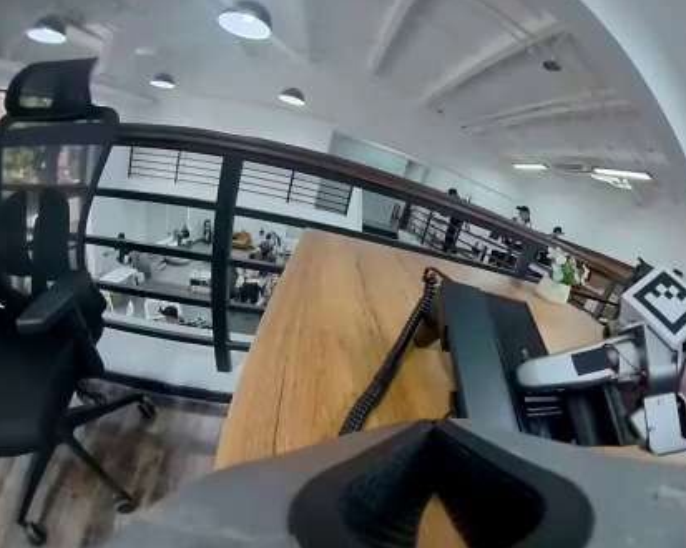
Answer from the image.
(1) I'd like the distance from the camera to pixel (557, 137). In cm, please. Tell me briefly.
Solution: Approximately 356 cm.
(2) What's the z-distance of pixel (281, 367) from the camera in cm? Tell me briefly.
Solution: 23 cm from the camera.
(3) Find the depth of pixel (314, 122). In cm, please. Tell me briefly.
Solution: 572 cm from the camera.
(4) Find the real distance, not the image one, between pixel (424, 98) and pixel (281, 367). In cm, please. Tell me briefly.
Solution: About 666 cm, straight-line.
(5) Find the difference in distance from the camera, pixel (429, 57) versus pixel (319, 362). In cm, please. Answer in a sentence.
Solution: Depth difference is 350 cm.
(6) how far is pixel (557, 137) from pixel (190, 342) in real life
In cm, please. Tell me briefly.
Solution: Around 631 cm.
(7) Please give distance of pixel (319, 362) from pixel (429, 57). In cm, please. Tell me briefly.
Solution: Around 564 cm, point to point.
